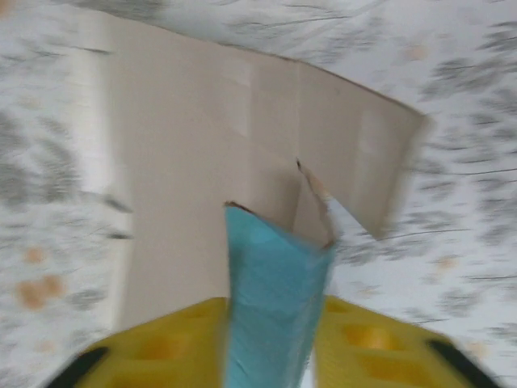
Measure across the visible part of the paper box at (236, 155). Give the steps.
Physical size ≈ 25.0 cm
Edge pixels: (113, 169), (414, 136)
Apparent size = √((414 − 113)² + (169 − 136)²) = 303 px
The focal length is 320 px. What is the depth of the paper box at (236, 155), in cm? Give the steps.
Depth = focal length × physical size / apparent size = 320 × 25.0 / 303 = 26.4 cm
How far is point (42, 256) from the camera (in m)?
0.337
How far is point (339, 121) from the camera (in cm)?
22.1
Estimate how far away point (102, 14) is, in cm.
25.4
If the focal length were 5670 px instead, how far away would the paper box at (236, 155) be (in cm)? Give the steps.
Depth = focal length × physical size / apparent size = 5670 × 25.0 / 303 = 467.8 cm
